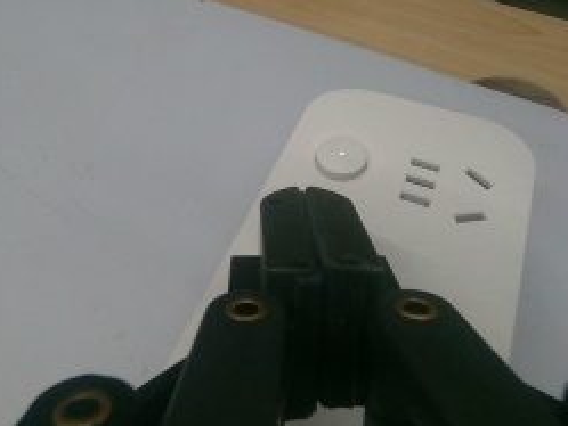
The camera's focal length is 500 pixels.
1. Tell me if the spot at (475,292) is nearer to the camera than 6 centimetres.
No
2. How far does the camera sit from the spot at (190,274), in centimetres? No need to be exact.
15 centimetres from the camera.
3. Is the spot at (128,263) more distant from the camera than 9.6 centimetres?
Yes
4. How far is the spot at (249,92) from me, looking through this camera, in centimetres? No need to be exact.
20 centimetres, roughly.
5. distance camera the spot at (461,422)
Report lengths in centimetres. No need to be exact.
Its depth is about 5 centimetres.
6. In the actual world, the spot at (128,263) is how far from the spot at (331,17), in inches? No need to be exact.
Roughly 7 inches in a straight line.
